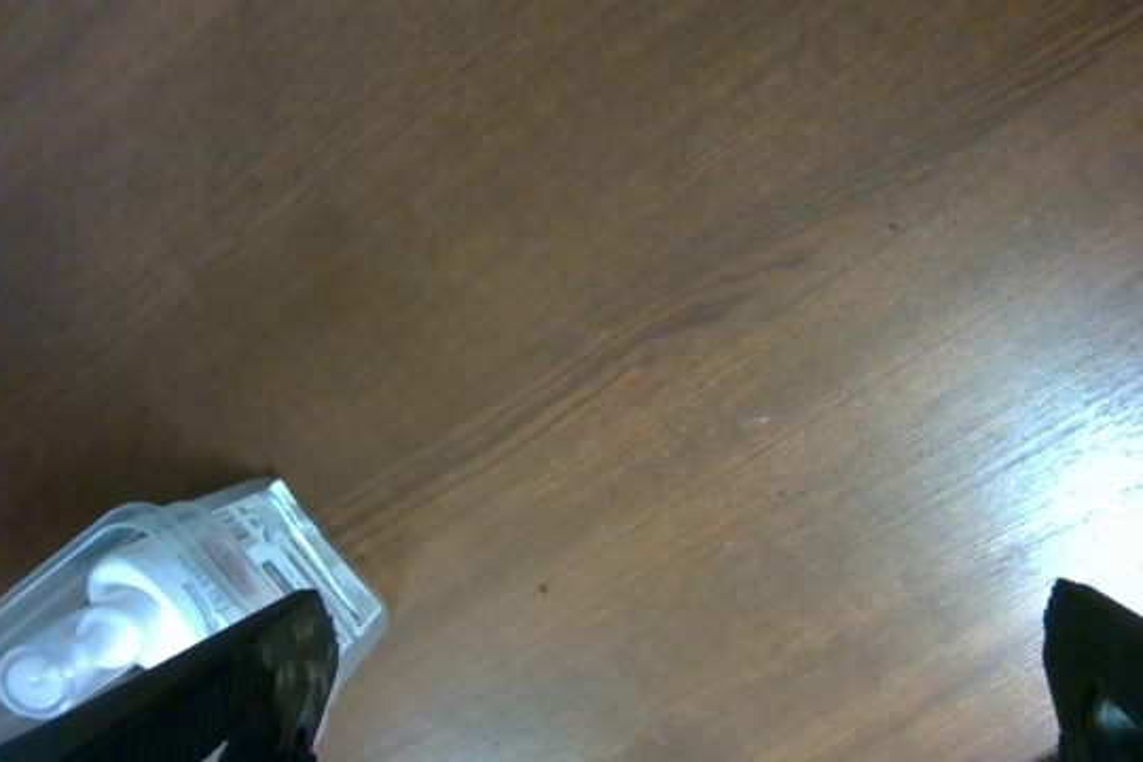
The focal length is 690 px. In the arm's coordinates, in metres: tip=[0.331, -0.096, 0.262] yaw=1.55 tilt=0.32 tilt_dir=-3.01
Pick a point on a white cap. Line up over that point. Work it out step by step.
White cap: at (83, 652)
Going straight down, the gripper lands at: (690, 385)
Error right in the image: about -0.242 m
Error up in the image: about -0.097 m
Image right, in the arm's axes = (cos(yaw), sin(yaw)) = (cos(1.55), sin(1.55)) = (0.021, 1.000)
Image up, in the arm's axes = (-sin(yaw), cos(yaw)) = (-1.000, 0.021)
Move = error right * image right + error up * image up = -0.242 * (0.021, 1.000) + (-0.097) * (-1.000, 0.021) = (0.092, -0.244) m
Target = tip + move = (0.331, -0.096) + (0.092, -0.244) = (0.423, -0.340) m
Length of the move = sqrt(0.092^2 + (-0.244)^2) = 0.261 m
Lined up before moving (within 0.02 m)? 0.261 >= 0.02, so no
